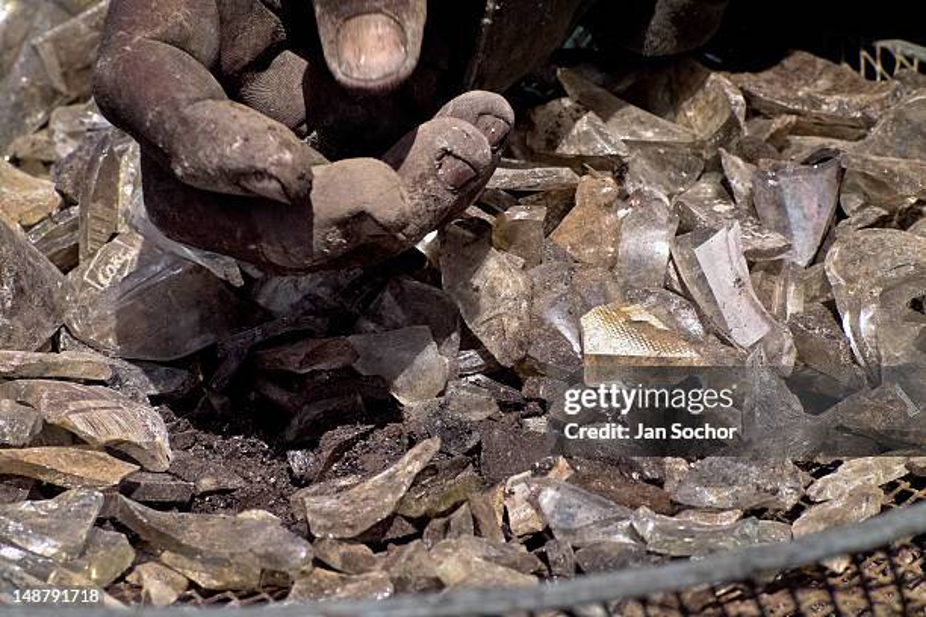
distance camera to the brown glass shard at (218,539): 435 millimeters
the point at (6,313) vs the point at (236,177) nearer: The point at (236,177)
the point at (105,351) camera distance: 500 millimeters
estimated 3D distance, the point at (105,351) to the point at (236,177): 107 millimeters
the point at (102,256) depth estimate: 524 millimeters
